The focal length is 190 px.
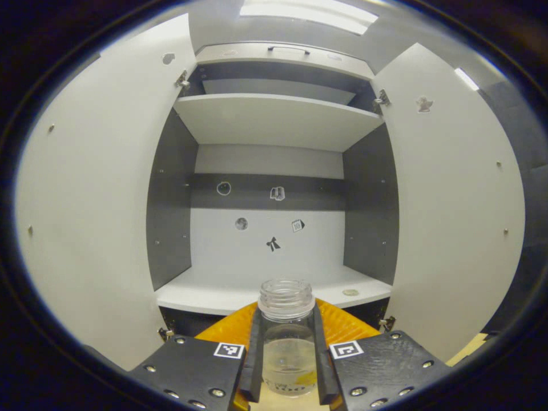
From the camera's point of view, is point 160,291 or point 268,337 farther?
point 160,291

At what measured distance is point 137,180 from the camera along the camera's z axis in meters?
0.22

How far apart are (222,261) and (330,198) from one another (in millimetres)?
428

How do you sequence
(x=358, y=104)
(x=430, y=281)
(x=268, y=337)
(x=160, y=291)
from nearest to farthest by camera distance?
(x=268, y=337)
(x=430, y=281)
(x=160, y=291)
(x=358, y=104)

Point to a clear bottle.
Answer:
(286, 342)

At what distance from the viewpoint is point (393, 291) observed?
0.979 feet

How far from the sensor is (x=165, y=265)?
1.122ft

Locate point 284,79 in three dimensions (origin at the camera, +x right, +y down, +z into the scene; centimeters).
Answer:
(2.4, -42.5, 41.7)

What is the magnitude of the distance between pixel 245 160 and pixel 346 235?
44.4 cm

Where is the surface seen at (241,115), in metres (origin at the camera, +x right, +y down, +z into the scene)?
(-0.083, -0.254, 0.398)

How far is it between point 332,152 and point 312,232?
0.34 meters

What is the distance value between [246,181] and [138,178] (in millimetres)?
373

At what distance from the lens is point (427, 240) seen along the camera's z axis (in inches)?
9.34

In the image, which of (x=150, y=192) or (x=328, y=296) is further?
(x=328, y=296)

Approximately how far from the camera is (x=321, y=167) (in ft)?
2.00

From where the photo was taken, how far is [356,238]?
512mm

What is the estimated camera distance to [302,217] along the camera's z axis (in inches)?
22.90

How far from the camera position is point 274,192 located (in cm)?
58.0
